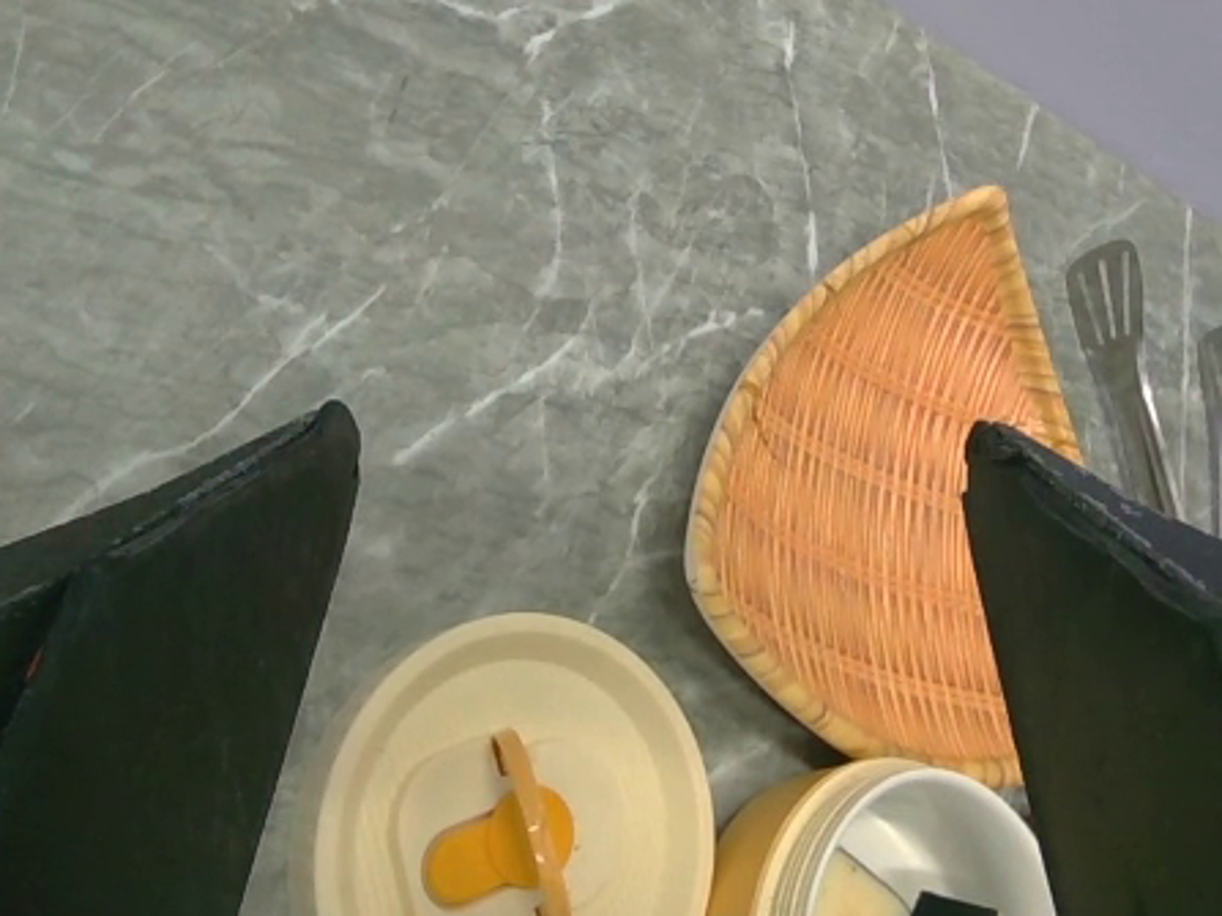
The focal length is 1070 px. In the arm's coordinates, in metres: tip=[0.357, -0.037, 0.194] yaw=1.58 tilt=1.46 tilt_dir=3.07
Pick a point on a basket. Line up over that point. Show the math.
Basket: at (826, 550)
Where the gripper would land: (277, 679)
Error right in the image ~ 0.181 m
Error up in the image ~ 0.068 m
Image right, in the arm's axes = (cos(yaw), sin(yaw)) = (cos(1.58), sin(1.58)) = (-0.009, 1.000)
Image up, in the arm's axes = (-sin(yaw), cos(yaw)) = (-1.000, -0.009)
Move = error right * image right + error up * image up = 0.181 * (-0.009, 1.000) + 0.068 * (-1.000, -0.009) = (-0.070, 0.180) m
New position = tip + move = (0.357, -0.037) + (-0.070, 0.180) = (0.287, 0.143) m
Distance to move = sqrt((-0.070)**2 + 0.180**2) = 0.193 m
Already lined up (within 0.02 m)? 0.193 >= 0.02, so no
